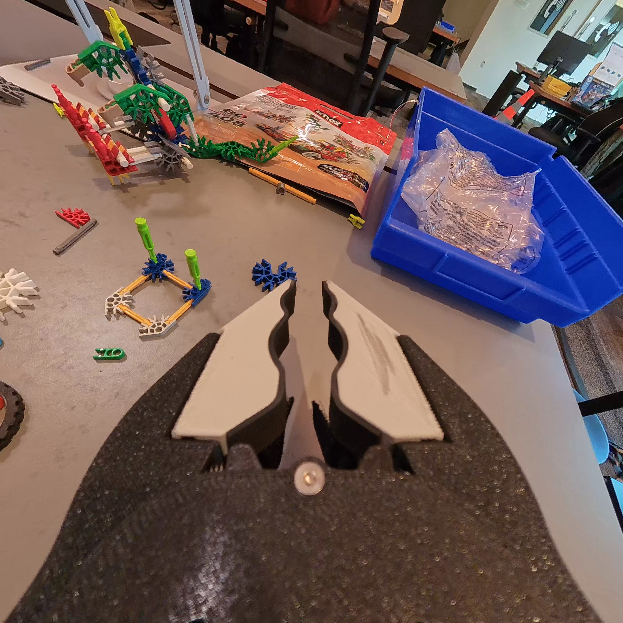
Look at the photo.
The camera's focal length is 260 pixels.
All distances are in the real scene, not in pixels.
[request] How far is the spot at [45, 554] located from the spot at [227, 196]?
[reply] Roughly 27.5 centimetres
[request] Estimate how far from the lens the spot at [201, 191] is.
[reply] Roughly 26.5 centimetres
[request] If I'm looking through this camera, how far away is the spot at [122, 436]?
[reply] Roughly 6.2 centimetres
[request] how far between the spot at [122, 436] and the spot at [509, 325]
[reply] Roughly 33.4 centimetres
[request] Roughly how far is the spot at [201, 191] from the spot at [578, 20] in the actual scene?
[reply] Roughly 806.9 centimetres
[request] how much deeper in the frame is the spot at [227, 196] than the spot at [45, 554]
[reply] Roughly 16.6 centimetres
